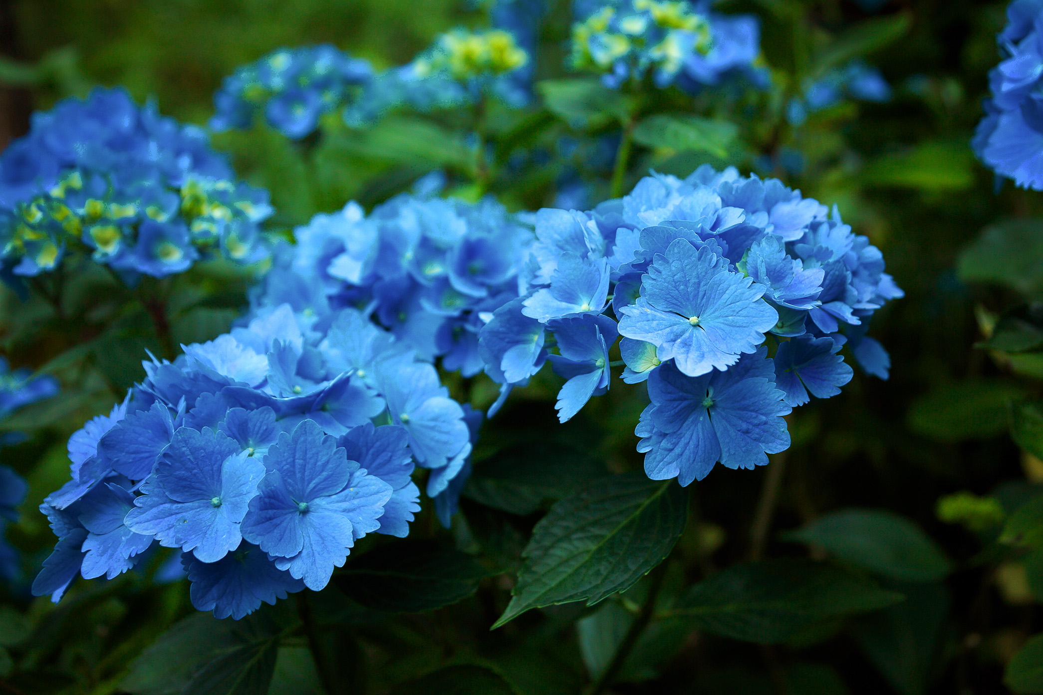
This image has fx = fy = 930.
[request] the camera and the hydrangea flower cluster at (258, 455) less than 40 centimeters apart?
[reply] yes
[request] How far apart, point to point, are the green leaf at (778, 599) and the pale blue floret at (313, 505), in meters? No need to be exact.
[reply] Roughly 0.19 meters in a straight line.
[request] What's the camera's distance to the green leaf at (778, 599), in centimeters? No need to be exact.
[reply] Roughly 36 centimeters from the viewpoint.
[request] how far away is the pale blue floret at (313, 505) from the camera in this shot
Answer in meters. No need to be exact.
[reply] Depth: 0.30 meters.
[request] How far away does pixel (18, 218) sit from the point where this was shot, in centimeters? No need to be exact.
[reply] Roughly 40 centimeters.
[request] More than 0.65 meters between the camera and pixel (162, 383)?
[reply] no
